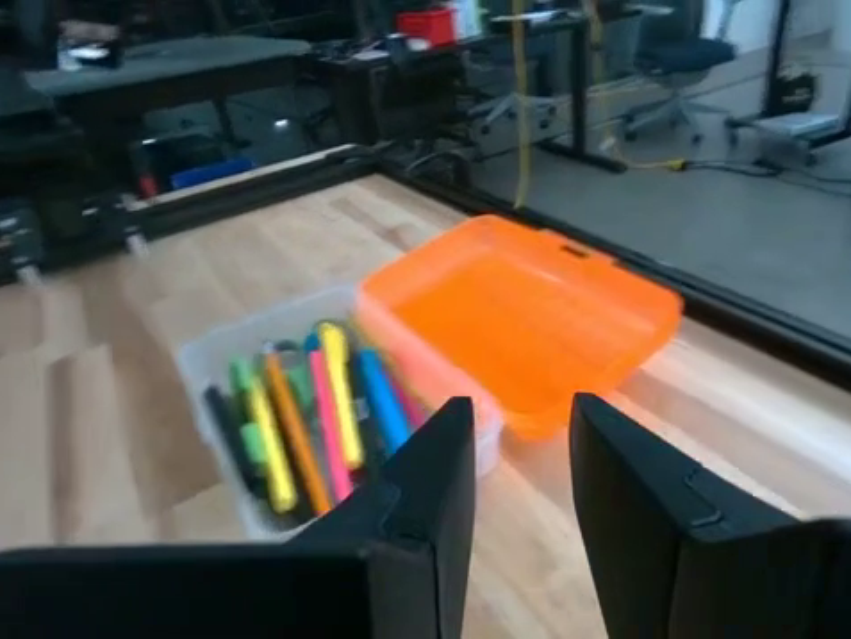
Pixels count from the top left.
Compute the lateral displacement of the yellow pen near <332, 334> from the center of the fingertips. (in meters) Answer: Left 0.102 meters.
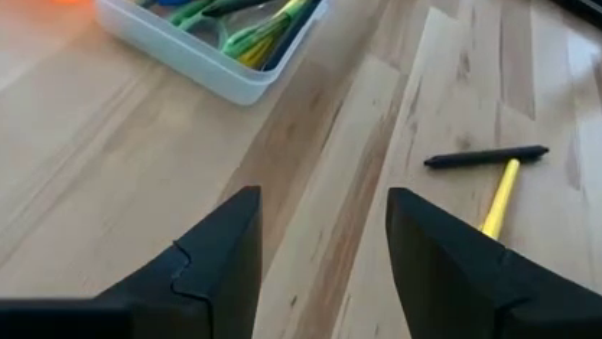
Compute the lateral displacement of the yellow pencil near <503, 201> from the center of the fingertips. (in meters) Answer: Right 0.147 meters.
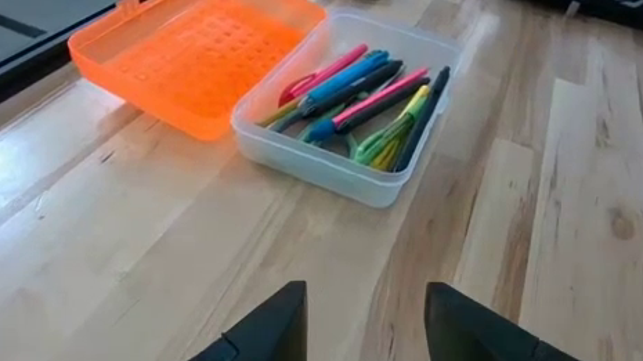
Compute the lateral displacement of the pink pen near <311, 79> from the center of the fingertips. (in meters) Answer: Left 0.029 meters.
